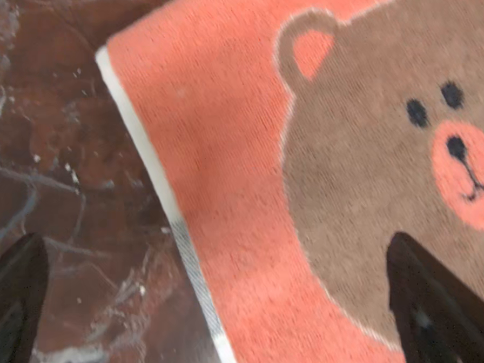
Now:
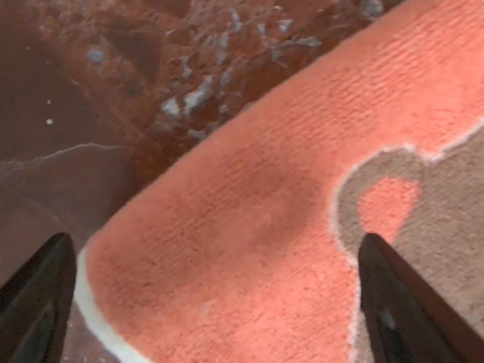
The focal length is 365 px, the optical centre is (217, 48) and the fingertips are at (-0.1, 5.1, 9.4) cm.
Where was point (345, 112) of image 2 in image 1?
out of view
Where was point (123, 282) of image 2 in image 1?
[129, 64]
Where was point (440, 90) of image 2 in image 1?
out of view
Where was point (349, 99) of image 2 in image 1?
out of view
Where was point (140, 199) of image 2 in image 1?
[145, 19]
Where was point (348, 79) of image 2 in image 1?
out of view
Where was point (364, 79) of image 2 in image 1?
out of view
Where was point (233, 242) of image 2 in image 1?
[205, 49]
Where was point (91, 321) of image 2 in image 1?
[108, 81]
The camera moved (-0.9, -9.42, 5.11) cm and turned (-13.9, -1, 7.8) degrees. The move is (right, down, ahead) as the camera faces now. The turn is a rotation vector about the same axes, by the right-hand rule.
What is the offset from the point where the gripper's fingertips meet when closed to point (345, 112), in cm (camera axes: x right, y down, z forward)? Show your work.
Same point in image 1: out of view, so can't triangulate
Depth by eye ≈ 10.9 cm
Right of the camera = (x - centre x) * depth / focal length = (345 - 217) * 10.9 / 365 = 3.8 cm
Down from the camera = (y - centre y) * depth / focal length = (112 - 48) * 10.9 / 365 = 1.9 cm
From the fingertips = (right, down, depth) - fingertips = (3.8, 1.9, 10.9) - (-0.1, 5.1, 9.4) = (3.9, -3.2, 1.5) cm
Is that point where the fingertips would close? no
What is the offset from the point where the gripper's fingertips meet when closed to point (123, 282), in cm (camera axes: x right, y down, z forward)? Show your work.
Same point in image 1: (129, 64)
Lens distortion: small
Without the rotation = (129, 64) rotated by (13.9, 1, -7.8) degrees = (131, -13)
Parallax in y = -13 - 282 = -295 px
Pixels from centre = -13 - 48 = -61 px
Depth = (focal length * move down - pixels from centre * move ahead) / parallax = (365 * (-9.42) - (-61) * 5.11) / (-295) = (-3438.3 - (-311.71)) / (-295) = -3126.59 / (-295) = 10.6 cm
Right of the camera ≈ -2.7 cm
Down from the camera ≈ 6.4 cm
From the fingertips = (right, down, depth) - fingertips = (-2.7, 6.4, 10.6) - (-0.1, 5.1, 9.4) = (-2.6, 1.3, 1.2) cm
Is that point where the fingertips would close? maybe
